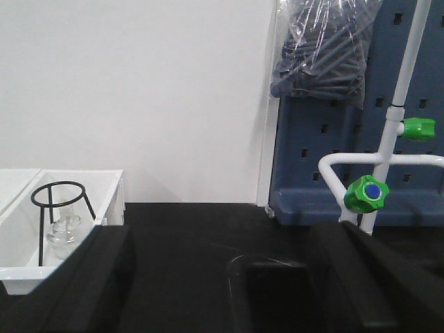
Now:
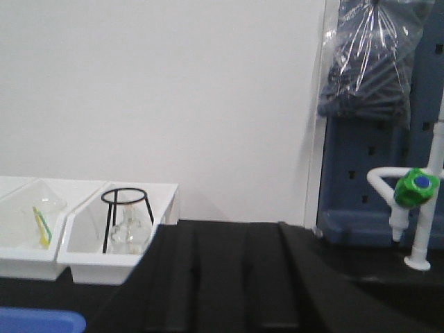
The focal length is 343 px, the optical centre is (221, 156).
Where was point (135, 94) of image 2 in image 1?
[64, 69]
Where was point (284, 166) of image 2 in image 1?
[237, 144]
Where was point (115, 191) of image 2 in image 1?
[48, 186]
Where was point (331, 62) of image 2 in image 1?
[285, 33]
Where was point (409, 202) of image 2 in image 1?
[359, 210]
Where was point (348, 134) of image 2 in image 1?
[302, 111]
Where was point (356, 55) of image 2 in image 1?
[313, 27]
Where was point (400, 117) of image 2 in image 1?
[354, 97]
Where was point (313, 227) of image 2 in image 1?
[265, 206]
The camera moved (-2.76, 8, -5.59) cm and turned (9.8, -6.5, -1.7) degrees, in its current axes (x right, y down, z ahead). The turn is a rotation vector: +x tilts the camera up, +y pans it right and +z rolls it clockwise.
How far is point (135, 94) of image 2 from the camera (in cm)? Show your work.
Same point in image 1: (64, 69)
Lens distortion: small
Corrected for the turn = (64, 69) rotated by (-9.8, 6.5, 1.7) degrees = (114, 128)
Shift in y = 128 − 94 = 34 px
Pixels from centre = 128 − 156 = -28 px
Depth = (focal length × move down − pixels from centre × move ahead) / shift = (343 × 8 − (-28) × (-5.59)) / 34 = (2744 − 156.52) / 34 = 2587.48 / 34 = 76.1 cm
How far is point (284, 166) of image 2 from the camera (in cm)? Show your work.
Same point in image 1: (237, 144)
Lens distortion: small
Corrected for the turn = (237, 144) rotated by (-9.8, 6.5, 1.7) degrees = (276, 204)
Shift in y = 204 − 166 = 38 px
Pixels from centre = 204 − 156 = 48 px
Depth = (focal length × move down − pixels from centre × move ahead) / shift = (343 × 8 − 48 × (-5.59)) / 38 = (2744 − (-268.32)) / 38 = 3012.32 / 38 = 79.3 cm
